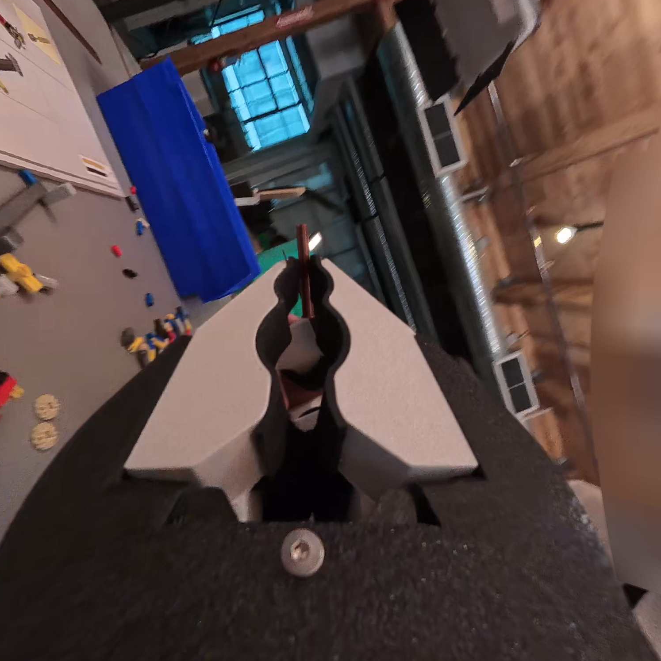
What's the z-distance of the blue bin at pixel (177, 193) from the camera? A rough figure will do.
42 centimeters
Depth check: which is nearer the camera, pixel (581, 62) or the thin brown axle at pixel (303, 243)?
the thin brown axle at pixel (303, 243)
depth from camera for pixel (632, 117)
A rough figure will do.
217 centimeters
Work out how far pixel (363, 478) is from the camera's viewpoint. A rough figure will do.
7 centimeters
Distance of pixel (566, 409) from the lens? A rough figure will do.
418 centimeters
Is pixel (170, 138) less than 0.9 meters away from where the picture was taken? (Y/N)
Y
